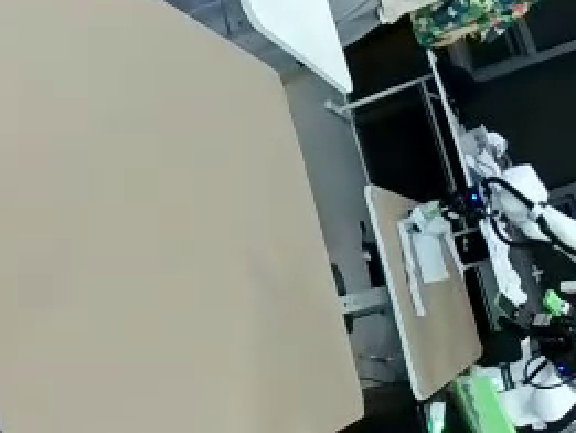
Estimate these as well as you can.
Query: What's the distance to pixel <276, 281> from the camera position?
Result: Roughly 106.9 centimetres.
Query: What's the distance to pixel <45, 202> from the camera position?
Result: Roughly 64.9 centimetres.
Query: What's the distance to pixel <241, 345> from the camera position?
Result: Roughly 91.9 centimetres.
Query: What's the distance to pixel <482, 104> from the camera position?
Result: Roughly 470.8 centimetres.
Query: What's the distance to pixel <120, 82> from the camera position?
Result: Roughly 82.4 centimetres.
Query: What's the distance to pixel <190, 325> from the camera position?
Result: Roughly 82.3 centimetres.
